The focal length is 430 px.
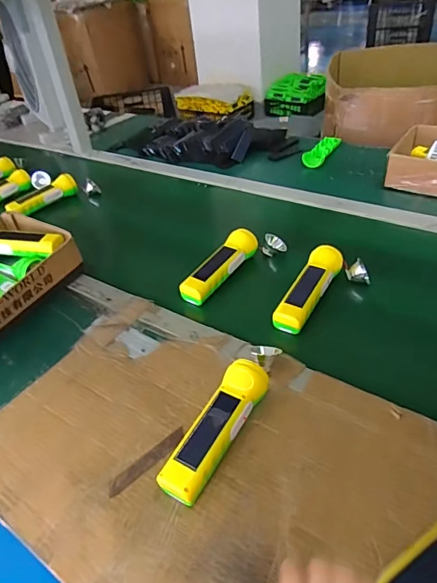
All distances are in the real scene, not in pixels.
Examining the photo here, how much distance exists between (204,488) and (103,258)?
3.707 ft

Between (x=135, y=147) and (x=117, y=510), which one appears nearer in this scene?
(x=117, y=510)

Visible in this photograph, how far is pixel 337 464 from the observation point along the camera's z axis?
18.01 inches

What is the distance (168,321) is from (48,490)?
0.274m

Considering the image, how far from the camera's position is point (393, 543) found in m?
0.392

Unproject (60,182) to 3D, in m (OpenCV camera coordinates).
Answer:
(-0.371, -0.255, 1.020)

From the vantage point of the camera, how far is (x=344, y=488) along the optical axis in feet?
1.439

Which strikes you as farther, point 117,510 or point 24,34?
point 24,34

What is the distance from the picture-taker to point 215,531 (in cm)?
41.7

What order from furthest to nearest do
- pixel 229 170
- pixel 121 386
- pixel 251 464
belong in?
pixel 229 170, pixel 121 386, pixel 251 464

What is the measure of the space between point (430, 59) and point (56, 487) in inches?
70.18

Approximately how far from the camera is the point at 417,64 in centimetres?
159.9

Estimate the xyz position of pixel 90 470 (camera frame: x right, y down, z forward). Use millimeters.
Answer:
(-142, 198, 480)

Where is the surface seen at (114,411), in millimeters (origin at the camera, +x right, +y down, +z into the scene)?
(-128, 148, 534)

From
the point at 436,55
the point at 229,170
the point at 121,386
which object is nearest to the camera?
the point at 121,386

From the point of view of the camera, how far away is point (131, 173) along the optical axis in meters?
1.279

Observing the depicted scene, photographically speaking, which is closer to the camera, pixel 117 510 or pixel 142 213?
pixel 117 510

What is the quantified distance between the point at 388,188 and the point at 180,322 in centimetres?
55.5

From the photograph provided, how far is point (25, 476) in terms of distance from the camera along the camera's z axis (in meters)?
0.484

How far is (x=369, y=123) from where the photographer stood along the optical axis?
1399mm

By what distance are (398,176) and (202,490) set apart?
721mm

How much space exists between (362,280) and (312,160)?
0.437 m

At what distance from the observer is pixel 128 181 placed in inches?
51.04
